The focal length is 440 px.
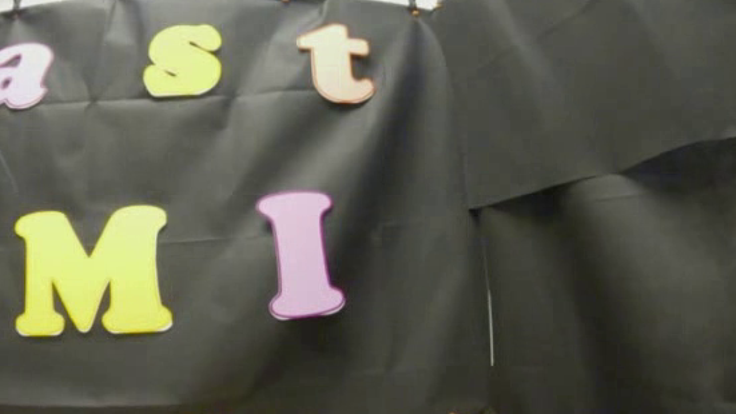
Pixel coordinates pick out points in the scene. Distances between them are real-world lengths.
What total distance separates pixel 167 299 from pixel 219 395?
0.253 m

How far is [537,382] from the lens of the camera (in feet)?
2.551

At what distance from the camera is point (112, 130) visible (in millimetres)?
832

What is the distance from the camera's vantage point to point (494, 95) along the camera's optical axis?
3.132 feet

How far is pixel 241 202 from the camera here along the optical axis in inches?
35.09

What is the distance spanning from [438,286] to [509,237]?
20.9 centimetres

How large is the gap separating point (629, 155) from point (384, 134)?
0.575 m

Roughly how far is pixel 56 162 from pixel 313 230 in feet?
2.014

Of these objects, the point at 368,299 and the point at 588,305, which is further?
the point at 368,299

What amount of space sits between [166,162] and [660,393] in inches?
42.28

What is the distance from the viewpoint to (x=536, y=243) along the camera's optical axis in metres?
0.837

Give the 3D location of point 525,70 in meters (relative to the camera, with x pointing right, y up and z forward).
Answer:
(0.348, 0.346, 0.853)

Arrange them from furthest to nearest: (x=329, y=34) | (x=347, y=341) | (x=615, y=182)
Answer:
(x=329, y=34)
(x=347, y=341)
(x=615, y=182)

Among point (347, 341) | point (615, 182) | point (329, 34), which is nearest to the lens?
point (615, 182)

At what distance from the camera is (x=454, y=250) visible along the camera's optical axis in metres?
1.000

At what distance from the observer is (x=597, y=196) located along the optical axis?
683 millimetres

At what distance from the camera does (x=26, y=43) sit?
79.5cm

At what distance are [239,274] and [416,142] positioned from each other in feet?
1.846

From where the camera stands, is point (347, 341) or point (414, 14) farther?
point (414, 14)

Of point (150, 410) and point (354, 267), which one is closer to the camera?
point (150, 410)

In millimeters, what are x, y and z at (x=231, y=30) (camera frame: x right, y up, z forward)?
(-342, 544, 1007)

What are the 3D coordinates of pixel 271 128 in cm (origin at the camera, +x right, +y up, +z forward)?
(-21.6, 20.8, 95.2)

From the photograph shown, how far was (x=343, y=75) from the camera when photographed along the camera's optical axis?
3.450ft
